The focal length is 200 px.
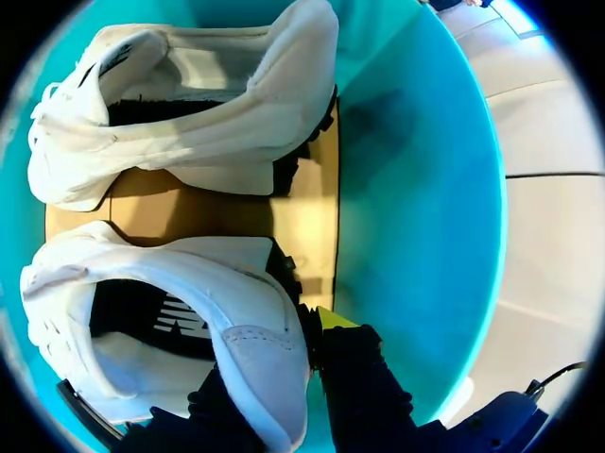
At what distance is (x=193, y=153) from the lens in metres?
0.07

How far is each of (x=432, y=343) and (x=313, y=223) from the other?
12.6 cm

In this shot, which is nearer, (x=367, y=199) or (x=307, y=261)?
(x=367, y=199)

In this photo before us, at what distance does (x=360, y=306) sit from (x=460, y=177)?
0.352ft

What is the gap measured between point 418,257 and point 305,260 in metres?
0.10

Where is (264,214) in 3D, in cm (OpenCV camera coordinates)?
(-2.9, -1.3, 15.6)

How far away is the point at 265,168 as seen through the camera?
11.8 cm

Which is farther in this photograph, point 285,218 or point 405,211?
point 285,218

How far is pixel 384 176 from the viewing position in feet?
0.37

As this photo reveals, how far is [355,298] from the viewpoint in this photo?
0.14 metres

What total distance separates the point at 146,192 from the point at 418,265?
0.20 meters

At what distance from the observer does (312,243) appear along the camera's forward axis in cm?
16.7

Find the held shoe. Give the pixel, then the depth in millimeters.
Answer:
(190, 265), 76 millimeters

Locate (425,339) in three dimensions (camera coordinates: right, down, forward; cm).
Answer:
(6.1, 5.3, 7.3)

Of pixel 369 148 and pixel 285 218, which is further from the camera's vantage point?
pixel 285 218

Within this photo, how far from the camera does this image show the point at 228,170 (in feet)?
0.38

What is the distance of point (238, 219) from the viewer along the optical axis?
15.1 cm

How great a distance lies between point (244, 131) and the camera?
0.228ft
